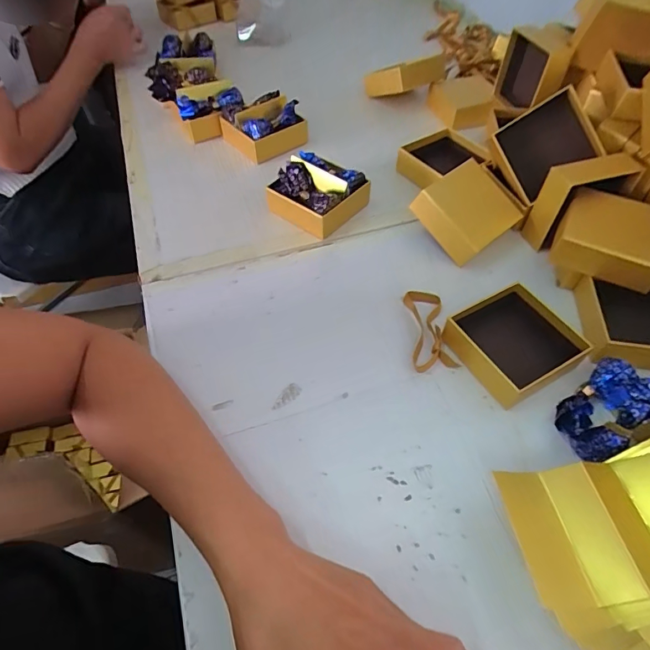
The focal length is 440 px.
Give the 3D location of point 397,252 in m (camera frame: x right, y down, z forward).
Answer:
(0.079, -0.079, 0.477)

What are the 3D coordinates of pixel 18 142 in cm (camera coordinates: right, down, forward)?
(-47.1, -28.1, 67.3)

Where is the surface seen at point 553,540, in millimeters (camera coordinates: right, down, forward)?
(145, 136, 277)

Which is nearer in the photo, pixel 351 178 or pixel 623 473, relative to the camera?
pixel 623 473

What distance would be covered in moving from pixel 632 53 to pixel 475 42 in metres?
0.401

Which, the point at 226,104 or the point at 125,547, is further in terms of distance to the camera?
the point at 125,547

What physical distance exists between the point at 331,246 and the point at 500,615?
0.360 meters

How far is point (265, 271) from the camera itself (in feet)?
1.538

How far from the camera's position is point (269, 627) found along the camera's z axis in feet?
0.750

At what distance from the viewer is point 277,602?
237mm

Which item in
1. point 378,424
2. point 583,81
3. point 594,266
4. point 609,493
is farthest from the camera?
point 583,81

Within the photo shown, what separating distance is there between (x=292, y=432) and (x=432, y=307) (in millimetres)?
181

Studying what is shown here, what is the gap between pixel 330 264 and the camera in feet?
1.549

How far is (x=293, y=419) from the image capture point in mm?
364

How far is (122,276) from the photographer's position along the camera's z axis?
0.873 m

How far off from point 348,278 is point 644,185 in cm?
31.2

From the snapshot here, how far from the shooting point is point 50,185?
2.341 feet

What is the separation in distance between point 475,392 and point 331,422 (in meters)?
0.128

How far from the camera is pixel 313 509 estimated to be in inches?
12.56

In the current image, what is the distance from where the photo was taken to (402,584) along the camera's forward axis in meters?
0.291

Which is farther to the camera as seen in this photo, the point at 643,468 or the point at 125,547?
the point at 125,547

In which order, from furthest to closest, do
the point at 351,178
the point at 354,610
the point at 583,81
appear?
the point at 583,81 → the point at 351,178 → the point at 354,610

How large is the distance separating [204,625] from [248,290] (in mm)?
284
